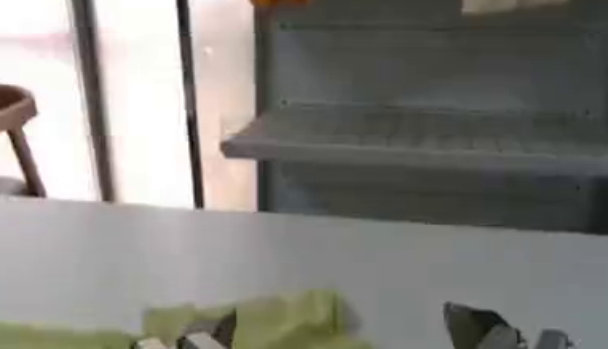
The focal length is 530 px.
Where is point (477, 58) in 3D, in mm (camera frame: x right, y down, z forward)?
(445, -295, 1347)

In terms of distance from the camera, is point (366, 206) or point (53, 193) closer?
point (366, 206)

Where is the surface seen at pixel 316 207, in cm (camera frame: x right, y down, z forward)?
(3.8, 9.8, 152.8)

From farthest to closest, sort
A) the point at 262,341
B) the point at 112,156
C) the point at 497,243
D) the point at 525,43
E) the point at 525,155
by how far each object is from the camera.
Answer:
1. the point at 112,156
2. the point at 525,43
3. the point at 525,155
4. the point at 497,243
5. the point at 262,341

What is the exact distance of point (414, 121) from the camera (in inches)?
50.25

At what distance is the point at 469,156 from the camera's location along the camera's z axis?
1045mm

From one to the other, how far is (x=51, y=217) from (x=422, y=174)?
3.438 feet

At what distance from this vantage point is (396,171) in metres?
1.462

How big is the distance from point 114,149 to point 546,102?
1.452 metres

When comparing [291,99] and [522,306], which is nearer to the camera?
[522,306]

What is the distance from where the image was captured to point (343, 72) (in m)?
1.433

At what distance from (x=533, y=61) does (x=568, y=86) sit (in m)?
0.111

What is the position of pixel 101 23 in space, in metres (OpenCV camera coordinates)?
(-0.673, -0.501, 1.829)

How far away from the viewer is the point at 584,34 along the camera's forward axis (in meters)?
1.276

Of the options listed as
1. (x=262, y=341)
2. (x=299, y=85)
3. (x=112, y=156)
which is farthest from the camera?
(x=112, y=156)

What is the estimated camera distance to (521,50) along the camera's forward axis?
51.91 inches

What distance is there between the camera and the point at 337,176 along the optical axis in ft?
4.914

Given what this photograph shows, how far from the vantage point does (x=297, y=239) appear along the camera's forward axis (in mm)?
519

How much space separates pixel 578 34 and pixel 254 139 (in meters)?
0.831

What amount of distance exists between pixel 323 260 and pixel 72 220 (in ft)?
0.941

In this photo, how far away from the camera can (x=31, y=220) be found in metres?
0.581

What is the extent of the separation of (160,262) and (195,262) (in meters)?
0.032
